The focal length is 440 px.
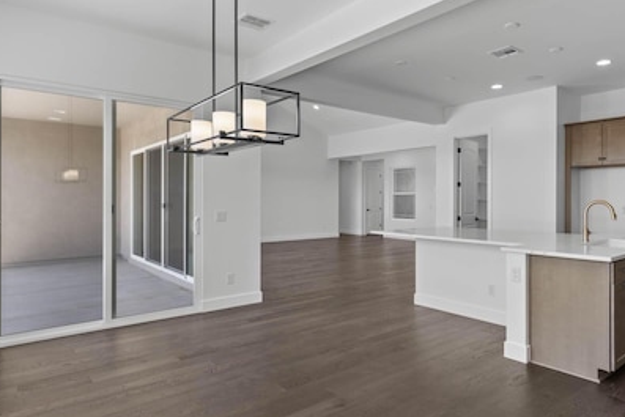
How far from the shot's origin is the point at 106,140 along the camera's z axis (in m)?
4.66

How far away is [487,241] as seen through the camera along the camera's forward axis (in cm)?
370

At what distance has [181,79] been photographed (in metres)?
4.99

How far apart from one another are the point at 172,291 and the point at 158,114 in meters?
2.01

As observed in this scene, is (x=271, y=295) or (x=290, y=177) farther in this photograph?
(x=290, y=177)

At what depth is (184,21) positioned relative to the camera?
4305 mm

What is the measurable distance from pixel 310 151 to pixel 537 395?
34.5 ft

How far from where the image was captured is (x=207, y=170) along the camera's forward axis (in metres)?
5.10

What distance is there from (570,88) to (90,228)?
20.1ft

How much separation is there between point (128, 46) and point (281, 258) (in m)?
5.24

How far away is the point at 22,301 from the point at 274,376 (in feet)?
8.71

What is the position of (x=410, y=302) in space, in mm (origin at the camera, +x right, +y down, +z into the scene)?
(1163, 1108, 5057)

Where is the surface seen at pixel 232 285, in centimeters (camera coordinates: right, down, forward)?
(-88, 89, 530)

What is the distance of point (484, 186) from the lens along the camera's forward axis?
11.1 metres

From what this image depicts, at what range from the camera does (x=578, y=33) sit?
3.77 meters

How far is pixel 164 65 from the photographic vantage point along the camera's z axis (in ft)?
16.0

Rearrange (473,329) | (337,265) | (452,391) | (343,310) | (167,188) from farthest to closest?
(337,265) → (167,188) → (343,310) → (473,329) → (452,391)

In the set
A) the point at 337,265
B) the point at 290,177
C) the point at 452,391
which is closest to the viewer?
the point at 452,391

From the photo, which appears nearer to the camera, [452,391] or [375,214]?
[452,391]

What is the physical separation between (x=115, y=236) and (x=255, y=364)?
214cm

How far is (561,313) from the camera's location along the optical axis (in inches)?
117

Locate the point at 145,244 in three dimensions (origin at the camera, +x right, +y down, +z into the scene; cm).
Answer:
(-202, 45, 587)

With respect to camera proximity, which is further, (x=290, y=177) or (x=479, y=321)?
(x=290, y=177)
